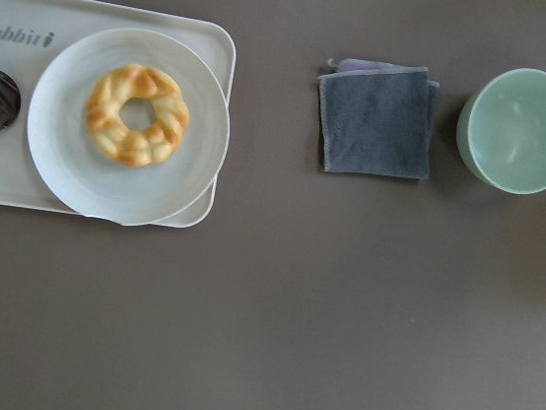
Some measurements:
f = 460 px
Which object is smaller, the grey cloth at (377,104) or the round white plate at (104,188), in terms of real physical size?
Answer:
the grey cloth
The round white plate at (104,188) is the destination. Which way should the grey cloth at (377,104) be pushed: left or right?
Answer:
left
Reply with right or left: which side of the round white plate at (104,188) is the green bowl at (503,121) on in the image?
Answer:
right
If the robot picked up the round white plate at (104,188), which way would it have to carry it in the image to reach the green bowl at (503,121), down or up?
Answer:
up
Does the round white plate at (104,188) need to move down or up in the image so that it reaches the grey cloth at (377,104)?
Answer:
up
